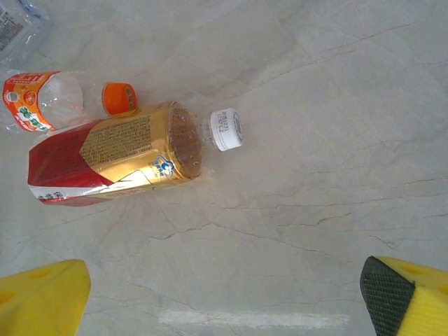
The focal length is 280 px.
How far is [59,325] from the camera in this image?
0.255 feet

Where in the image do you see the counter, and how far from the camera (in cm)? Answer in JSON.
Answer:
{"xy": [314, 105], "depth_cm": 22.5}

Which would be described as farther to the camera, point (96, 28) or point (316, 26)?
point (96, 28)

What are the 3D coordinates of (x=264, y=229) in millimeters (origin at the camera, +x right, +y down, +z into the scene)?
(37, 52, 235)

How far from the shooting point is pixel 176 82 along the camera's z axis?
26.3cm

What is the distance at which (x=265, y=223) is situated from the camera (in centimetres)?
23.5

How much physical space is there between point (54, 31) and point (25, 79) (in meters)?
0.09

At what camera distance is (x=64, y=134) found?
0.23 m

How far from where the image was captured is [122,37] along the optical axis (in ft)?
0.93

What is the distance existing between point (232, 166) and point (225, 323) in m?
0.14

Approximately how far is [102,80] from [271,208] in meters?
0.22

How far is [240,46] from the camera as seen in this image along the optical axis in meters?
0.24

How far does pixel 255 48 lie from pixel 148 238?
20.3 cm

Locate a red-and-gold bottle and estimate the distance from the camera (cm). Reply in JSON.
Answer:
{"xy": [119, 157], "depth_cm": 20.3}

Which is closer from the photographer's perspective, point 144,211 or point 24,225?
point 144,211

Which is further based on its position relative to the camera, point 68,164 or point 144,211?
point 144,211

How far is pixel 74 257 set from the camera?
0.975ft

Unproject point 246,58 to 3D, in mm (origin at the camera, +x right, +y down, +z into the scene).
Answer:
(23, -98, 243)

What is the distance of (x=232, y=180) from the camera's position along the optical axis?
9.62 inches
